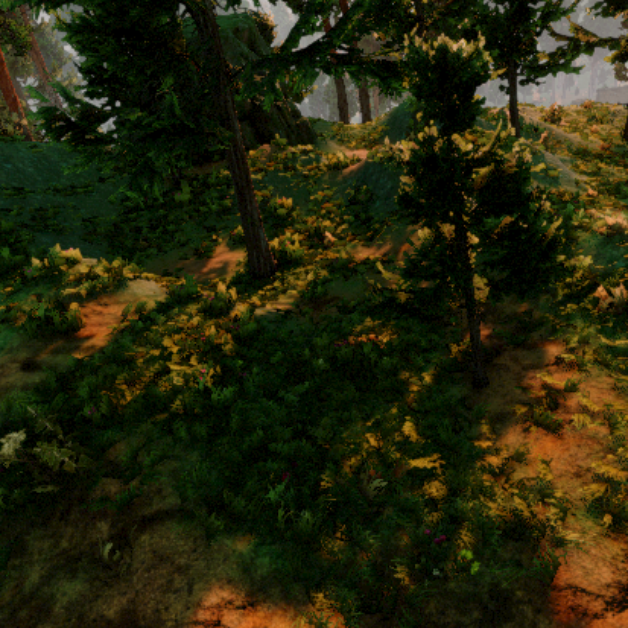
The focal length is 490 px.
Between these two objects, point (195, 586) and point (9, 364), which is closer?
point (195, 586)

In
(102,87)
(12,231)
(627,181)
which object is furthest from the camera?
(627,181)

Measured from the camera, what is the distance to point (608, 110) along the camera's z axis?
21.6 m

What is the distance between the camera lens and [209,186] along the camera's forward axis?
1331 centimetres

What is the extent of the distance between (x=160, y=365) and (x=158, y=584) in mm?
2846

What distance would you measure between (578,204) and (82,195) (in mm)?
12229

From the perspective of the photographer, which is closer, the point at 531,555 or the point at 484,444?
the point at 531,555

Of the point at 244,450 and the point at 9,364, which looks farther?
the point at 9,364

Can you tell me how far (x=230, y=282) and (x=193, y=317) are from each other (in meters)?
2.72

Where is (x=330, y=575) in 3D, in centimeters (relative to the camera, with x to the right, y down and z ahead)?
(14, 201, 383)

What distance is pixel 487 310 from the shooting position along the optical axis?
6.96 m

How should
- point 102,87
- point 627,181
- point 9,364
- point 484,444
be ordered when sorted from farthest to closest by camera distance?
1. point 627,181
2. point 102,87
3. point 9,364
4. point 484,444

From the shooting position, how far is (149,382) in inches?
230

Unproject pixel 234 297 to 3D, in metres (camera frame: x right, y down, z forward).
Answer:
(-1.18, -0.27, 7.51)

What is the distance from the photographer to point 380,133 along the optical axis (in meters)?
18.0

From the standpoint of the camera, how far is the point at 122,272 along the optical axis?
808 cm

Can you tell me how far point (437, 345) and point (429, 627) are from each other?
12.0 ft

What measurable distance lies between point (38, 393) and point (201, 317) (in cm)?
225

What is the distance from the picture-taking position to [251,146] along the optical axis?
1504cm

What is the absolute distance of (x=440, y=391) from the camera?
563 cm

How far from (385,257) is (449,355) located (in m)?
3.56

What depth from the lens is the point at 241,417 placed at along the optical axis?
545cm

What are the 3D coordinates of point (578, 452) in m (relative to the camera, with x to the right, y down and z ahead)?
(2.42, 1.26, 4.34)
